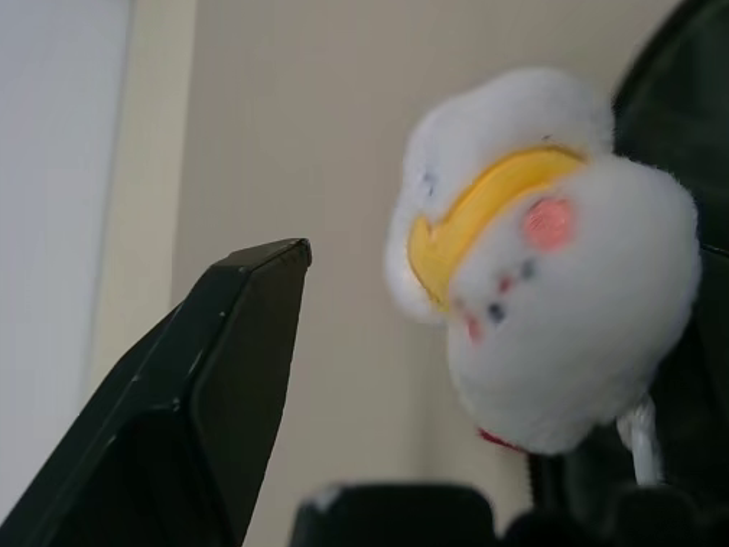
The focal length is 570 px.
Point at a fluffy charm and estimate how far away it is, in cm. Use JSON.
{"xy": [543, 296], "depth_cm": 8.4}
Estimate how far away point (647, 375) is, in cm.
8.8
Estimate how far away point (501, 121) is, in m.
0.10
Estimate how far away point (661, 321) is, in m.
0.09
